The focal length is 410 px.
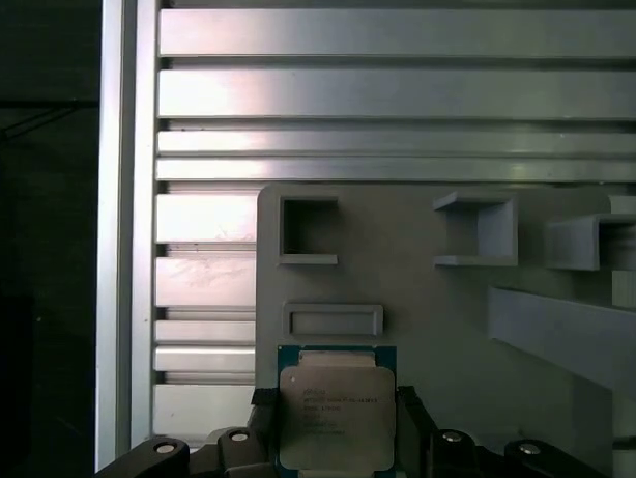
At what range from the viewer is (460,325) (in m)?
0.250

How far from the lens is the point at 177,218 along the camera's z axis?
25.8cm

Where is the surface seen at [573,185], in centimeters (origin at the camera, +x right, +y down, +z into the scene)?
(16.3, -3.4, 26.2)

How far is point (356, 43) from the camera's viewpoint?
0.263 m

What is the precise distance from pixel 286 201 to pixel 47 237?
1145 mm

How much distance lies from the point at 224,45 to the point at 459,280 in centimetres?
20.9

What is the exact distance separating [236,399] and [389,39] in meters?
0.247

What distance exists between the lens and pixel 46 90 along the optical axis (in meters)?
1.125

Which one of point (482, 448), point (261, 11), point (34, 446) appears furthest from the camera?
point (34, 446)

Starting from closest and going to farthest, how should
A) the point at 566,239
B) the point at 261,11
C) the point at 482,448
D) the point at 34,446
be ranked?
1. the point at 482,448
2. the point at 566,239
3. the point at 261,11
4. the point at 34,446

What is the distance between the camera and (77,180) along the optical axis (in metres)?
1.115

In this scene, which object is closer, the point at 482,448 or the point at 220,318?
the point at 482,448

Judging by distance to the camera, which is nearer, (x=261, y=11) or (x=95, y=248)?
(x=261, y=11)

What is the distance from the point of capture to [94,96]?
1125mm

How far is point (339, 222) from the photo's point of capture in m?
0.252

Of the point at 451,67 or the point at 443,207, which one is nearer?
the point at 443,207

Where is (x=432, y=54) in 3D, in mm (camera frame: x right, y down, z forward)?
(73, -118, 263)

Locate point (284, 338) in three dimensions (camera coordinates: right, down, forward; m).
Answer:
(-0.020, 0.060, 0.245)

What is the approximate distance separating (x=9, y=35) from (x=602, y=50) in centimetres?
143.4

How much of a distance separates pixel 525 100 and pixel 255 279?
0.205 meters

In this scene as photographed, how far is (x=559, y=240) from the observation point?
0.240 meters

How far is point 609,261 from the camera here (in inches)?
9.14

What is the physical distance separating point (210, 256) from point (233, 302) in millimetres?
32
